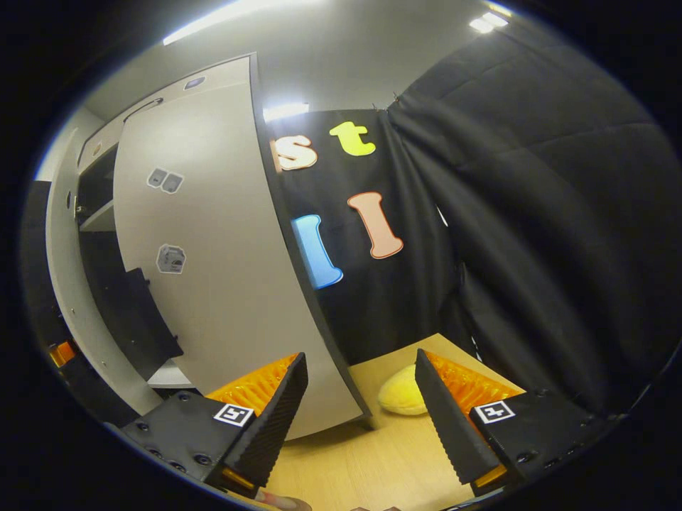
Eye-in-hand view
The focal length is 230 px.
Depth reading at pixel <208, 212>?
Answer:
about 273mm
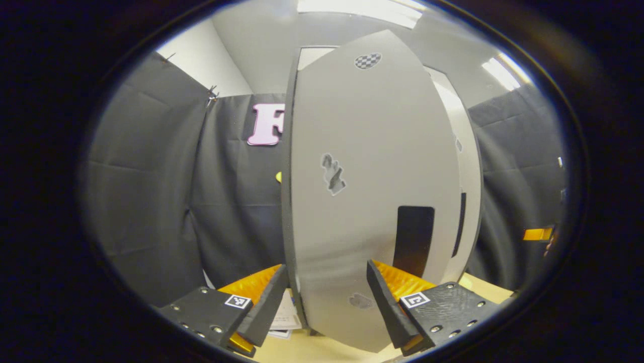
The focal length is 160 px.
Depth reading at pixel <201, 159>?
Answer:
about 735mm
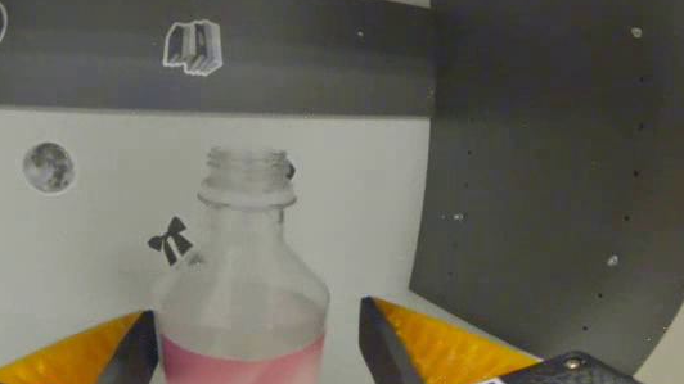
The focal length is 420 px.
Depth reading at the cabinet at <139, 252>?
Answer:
about 298mm
